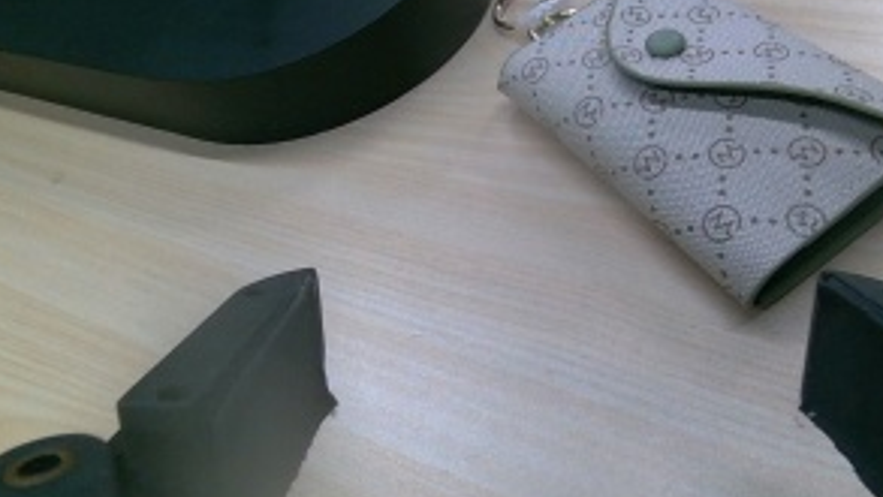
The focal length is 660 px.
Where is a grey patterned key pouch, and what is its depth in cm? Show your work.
Location: (757, 143)
Edges: (637, 206), (789, 35)
Apparent size = sqrt((789 - 637)^2 + (206 - 35)^2) = 229 px
Real size: about 5.9 cm
Distance from the camera = focal length * real size / apparent size = 660 * 5.9 / 229 = 17.0 cm
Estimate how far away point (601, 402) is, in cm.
15.1
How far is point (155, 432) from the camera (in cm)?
6.3
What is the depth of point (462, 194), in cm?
19.5
